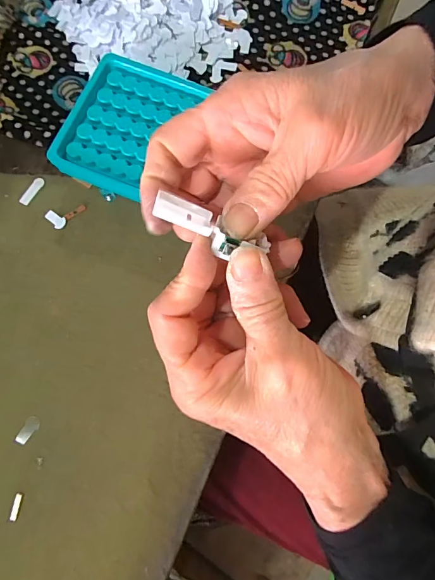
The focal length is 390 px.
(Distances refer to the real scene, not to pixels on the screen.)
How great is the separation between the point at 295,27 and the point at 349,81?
0.672ft

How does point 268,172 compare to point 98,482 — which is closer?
point 268,172

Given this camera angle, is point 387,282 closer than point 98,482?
No

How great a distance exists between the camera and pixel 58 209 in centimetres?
28.6

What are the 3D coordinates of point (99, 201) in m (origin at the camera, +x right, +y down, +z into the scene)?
(-0.087, -0.066, 0.287)

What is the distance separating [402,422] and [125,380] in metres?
0.185

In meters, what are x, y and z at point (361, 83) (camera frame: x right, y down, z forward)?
(0.059, -0.084, 0.158)

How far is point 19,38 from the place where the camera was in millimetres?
315

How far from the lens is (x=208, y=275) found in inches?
6.75

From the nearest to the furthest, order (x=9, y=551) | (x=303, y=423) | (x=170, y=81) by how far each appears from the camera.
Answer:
(x=303, y=423), (x=9, y=551), (x=170, y=81)

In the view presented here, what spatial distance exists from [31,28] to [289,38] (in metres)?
0.211

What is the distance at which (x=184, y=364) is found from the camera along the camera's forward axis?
0.169m

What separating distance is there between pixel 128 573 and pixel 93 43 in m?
0.373

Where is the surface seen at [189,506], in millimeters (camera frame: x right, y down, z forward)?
(-17, 134, 240)

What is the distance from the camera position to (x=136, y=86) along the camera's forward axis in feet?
0.921

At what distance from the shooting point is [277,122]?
0.169 metres

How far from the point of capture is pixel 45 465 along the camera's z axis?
244mm

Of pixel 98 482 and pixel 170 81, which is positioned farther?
pixel 170 81

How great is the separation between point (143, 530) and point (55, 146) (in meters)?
0.255

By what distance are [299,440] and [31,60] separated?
0.342 m

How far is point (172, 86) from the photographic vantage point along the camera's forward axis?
0.919ft

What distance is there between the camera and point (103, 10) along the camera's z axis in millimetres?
307

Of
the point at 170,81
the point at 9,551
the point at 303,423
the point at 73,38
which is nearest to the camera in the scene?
the point at 303,423
